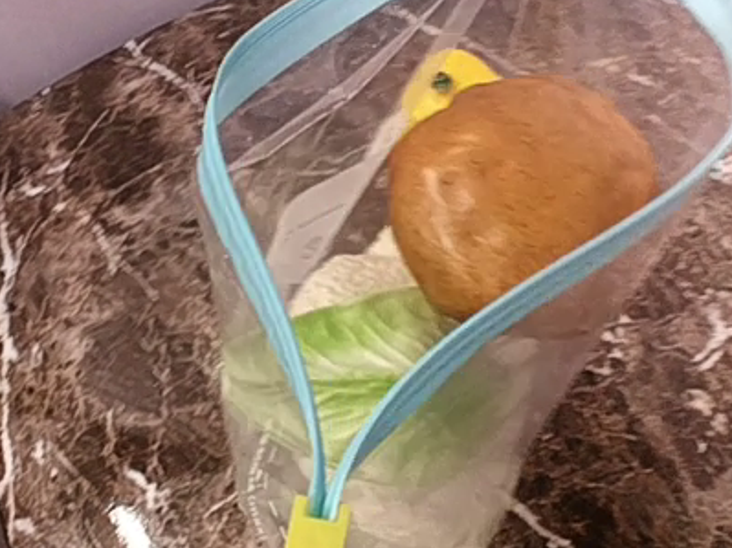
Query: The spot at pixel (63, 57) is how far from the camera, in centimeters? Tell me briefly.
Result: 51.7cm.
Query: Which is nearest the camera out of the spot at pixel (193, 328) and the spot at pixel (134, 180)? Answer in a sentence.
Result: I'd say the spot at pixel (193, 328).
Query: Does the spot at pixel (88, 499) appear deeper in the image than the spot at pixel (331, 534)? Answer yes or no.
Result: yes
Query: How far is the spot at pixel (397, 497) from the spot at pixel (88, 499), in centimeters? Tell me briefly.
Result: Somewhere around 15.2cm.
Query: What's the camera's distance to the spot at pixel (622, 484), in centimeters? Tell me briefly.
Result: Somewhere near 25.3cm.
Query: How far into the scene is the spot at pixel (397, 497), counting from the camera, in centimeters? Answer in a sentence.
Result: The depth is 24.6cm.
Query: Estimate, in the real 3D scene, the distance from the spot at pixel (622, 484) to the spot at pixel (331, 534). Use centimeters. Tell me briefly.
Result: Close to 21.6cm.
